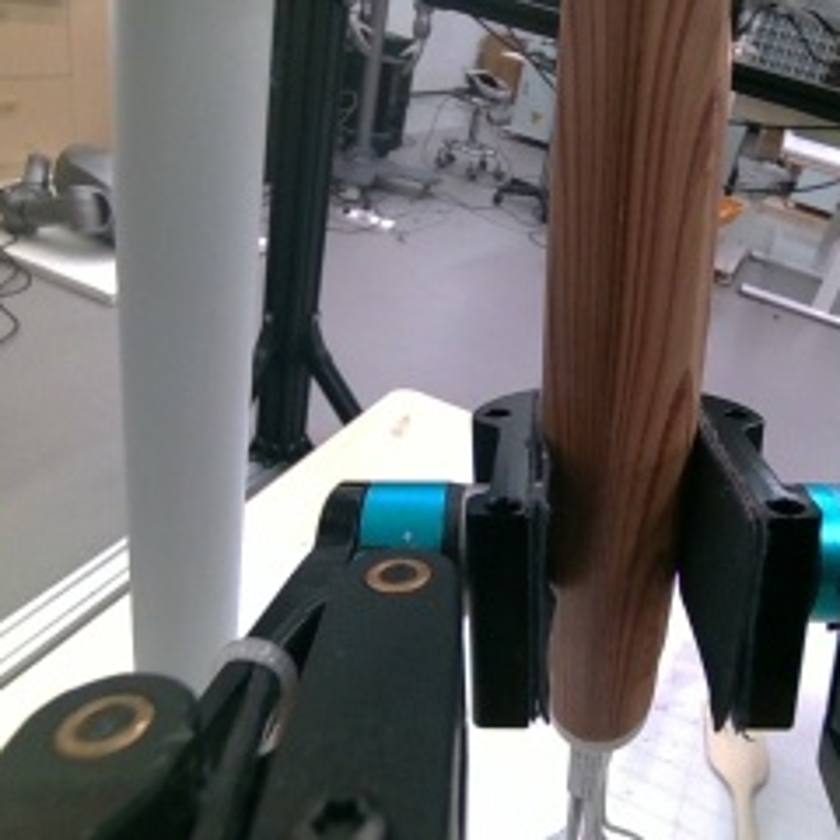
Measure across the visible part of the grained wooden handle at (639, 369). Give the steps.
Real size ≈ 1.8 cm
Edges: (546, 364), (696, 373)
Size in the image = √((696 - 546)² + (373 - 364)²) = 150 px
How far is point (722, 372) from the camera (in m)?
2.683
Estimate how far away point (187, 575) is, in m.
0.129
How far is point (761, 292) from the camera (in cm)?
354.4
